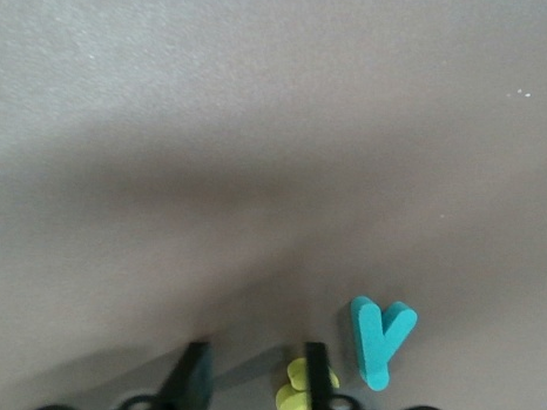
Question: I want to know how far the point at (x=183, y=279) is from the camera. I need it in centimeters. Format: JSON
Answer: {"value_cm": 15.1}

Question: What's the distance to the point at (x=521, y=392) from the camera position in centimeters? Format: JSON
Answer: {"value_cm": 19.1}

Question: Is the point at (x=175, y=408) farther from the camera than the point at (x=531, y=85), or is it the other way around? Format: JSON
Answer: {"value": "point at (x=531, y=85)"}

Question: Which is farther away in this picture, the point at (x=418, y=235) or the point at (x=18, y=324)? Format: JSON
Answer: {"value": "point at (x=418, y=235)"}

Question: Taking 30 cm as the threshold, is the point at (x=315, y=302) beyond it from the camera? Format: JSON
Answer: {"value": false}

Question: Estimate the distance that separates the point at (x=418, y=235) and the point at (x=18, y=324). I need it in centimeters. Format: JSON
Answer: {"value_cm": 13.8}

